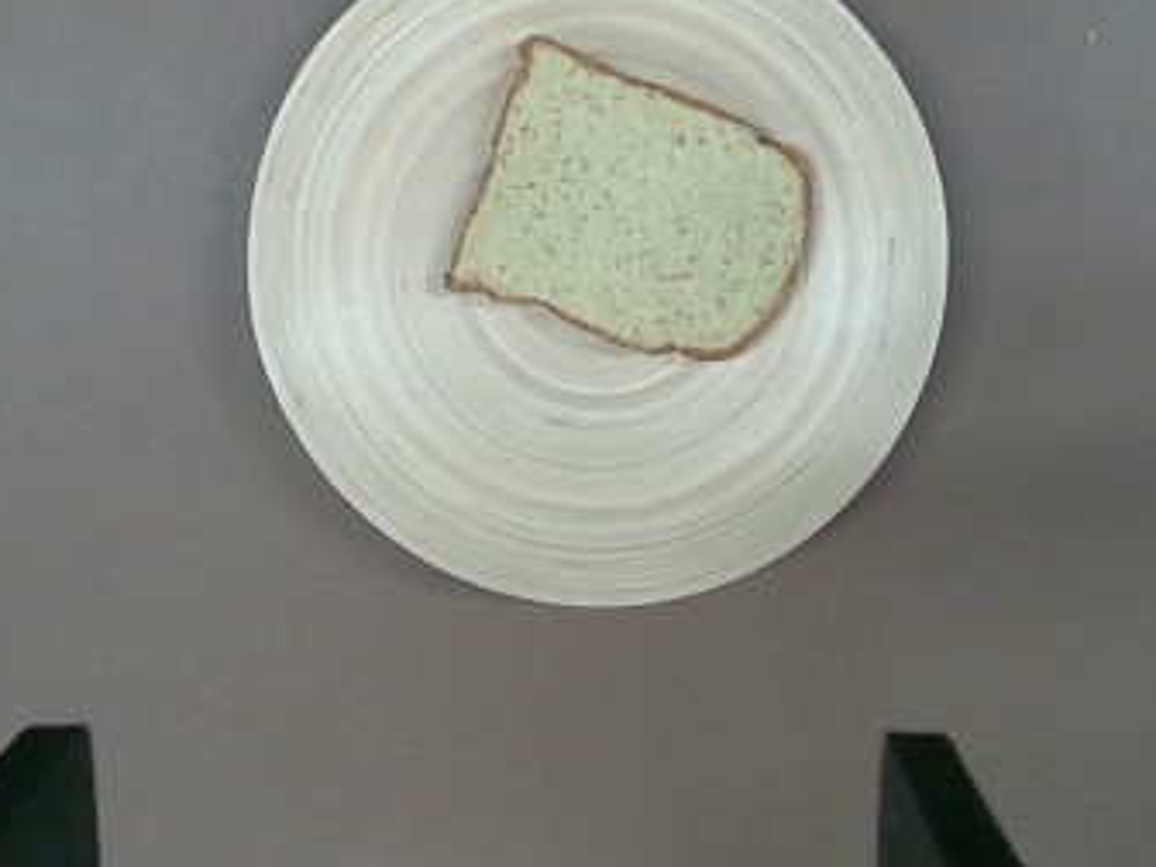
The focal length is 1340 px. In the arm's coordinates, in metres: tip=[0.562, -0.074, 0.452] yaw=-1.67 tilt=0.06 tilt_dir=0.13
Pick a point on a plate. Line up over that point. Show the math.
Plate: at (493, 466)
Where the gripper would land: (566, 420)
Error right in the image ~ -0.033 m
Error up in the image ~ -0.019 m
Image right, in the arm's axes = (cos(yaw), sin(yaw)) = (cos(-1.67), sin(-1.67)) = (-0.099, -0.995)
Image up, in the arm's axes = (-sin(yaw), cos(yaw)) = (0.995, -0.099)
Move = error right * image right + error up * image up = -0.033 * (-0.099, -0.995) + (-0.019) * (0.995, -0.099) = (-0.016, 0.035) m
New position = tip + move = (0.562, -0.074) + (-0.016, 0.035) = (0.546, -0.039) m
Length of the move = sqrt((-0.016)**2 + 0.035**2) = 0.038 m
Already lined up (within 0.02 m)? 0.038 >= 0.02, so no
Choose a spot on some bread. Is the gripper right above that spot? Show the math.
Bread: at (631, 201)
Where the gripper would land: (566, 420)
Error right in the image ~ 0.031 m
Error up in the image ~ 0.097 m
Image right, in the arm's axes = (cos(yaw), sin(yaw)) = (cos(-1.67), sin(-1.67)) = (-0.099, -0.995)
Image up, in the arm's axes = (-sin(yaw), cos(yaw)) = (0.995, -0.099)
Move = error right * image right + error up * image up = 0.031 * (-0.099, -0.995) + 0.097 * (0.995, -0.099) = (0.093, -0.040) m
New position = tip + move = (0.562, -0.074) + (0.093, -0.040) = (0.655, -0.114) m
Length of the move = sqrt(0.093**2 + (-0.040)**2) = 0.101 m
Lined up (within 0.02 m)? 0.101 >= 0.02, so no
